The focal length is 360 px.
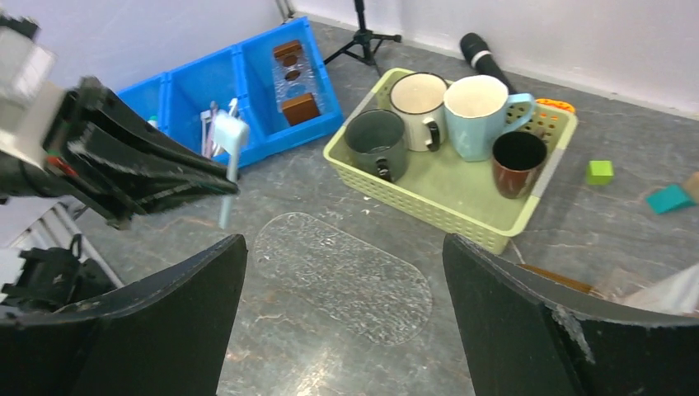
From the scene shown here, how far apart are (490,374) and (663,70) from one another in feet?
2.095

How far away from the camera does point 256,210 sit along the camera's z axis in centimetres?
61.7

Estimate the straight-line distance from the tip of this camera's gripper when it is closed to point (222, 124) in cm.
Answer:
14.8

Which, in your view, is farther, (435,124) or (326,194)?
(326,194)

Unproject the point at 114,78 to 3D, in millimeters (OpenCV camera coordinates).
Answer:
(-488, -252, 741)

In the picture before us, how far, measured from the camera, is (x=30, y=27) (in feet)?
0.639

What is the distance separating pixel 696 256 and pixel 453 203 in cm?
28.7

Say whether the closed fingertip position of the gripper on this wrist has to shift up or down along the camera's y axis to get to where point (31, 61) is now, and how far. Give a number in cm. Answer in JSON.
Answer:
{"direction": "up", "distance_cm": 9.0}

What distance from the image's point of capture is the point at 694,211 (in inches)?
17.62

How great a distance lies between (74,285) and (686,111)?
0.943 m

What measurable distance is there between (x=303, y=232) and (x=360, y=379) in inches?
9.13

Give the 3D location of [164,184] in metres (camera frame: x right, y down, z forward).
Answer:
(-0.149, -0.012, 0.287)

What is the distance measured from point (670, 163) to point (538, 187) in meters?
0.227

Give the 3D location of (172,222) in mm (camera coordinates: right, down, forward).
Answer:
(-321, 42, 651)

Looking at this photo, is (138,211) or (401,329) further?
(401,329)

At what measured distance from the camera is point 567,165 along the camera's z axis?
20.50 inches

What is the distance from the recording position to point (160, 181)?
0.283 meters

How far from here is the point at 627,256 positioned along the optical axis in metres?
0.439

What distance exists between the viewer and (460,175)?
0.553m

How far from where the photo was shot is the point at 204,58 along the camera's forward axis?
27.82 inches

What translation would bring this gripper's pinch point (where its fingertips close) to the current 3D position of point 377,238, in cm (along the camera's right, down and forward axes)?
(4.7, 4.1, 38.6)

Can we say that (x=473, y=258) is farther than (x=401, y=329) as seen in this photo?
No

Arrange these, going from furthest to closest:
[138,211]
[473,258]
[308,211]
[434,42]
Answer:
[434,42]
[308,211]
[138,211]
[473,258]

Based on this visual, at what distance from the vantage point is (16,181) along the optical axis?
255mm

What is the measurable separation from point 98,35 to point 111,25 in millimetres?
32

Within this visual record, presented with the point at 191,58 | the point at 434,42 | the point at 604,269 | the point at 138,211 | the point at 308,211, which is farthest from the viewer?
the point at 191,58

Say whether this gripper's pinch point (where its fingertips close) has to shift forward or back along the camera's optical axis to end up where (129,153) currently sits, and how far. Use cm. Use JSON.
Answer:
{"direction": "forward", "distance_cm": 10.4}
